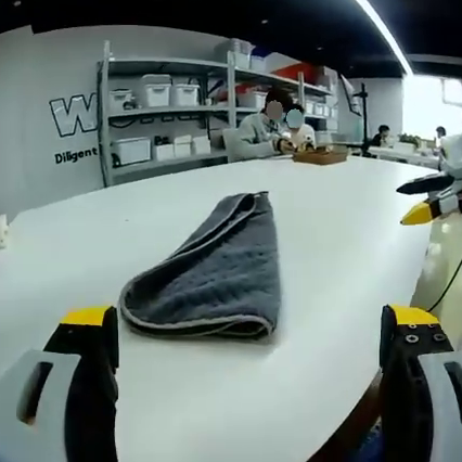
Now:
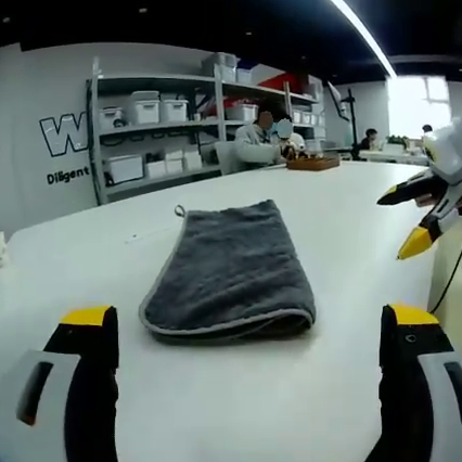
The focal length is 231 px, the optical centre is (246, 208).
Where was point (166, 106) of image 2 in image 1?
[177, 91]
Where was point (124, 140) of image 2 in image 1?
[133, 122]
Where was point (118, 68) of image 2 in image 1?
[130, 51]
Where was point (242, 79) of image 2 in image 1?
[256, 67]
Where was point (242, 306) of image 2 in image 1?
[207, 306]
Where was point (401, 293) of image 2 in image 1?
[376, 309]
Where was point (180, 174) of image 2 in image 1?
[188, 157]
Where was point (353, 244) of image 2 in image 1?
[339, 249]
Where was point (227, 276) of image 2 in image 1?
[203, 273]
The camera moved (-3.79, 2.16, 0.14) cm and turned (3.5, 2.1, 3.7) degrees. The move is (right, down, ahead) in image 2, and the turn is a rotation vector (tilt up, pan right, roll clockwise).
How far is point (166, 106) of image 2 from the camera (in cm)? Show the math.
Match in image 1: (177, 91)
Lens distortion: too large to triangulate
Estimated depth ≈ 212.1 cm
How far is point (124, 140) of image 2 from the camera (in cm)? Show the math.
Match in image 1: (133, 122)
Lens distortion: too large to triangulate
Estimated depth ≈ 240.7 cm
